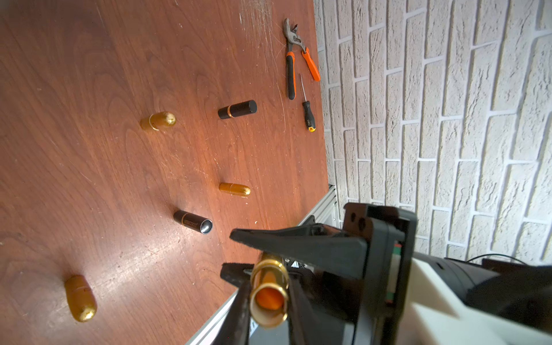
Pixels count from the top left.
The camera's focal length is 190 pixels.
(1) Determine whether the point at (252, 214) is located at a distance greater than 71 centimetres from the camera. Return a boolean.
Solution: False
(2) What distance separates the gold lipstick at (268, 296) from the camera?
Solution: I'd say 8.1 centimetres.
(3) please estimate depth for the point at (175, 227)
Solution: Depth: 31.3 centimetres.
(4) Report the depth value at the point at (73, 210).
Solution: Looks like 22.2 centimetres.
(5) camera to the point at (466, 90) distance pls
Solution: It's 49.5 centimetres away.
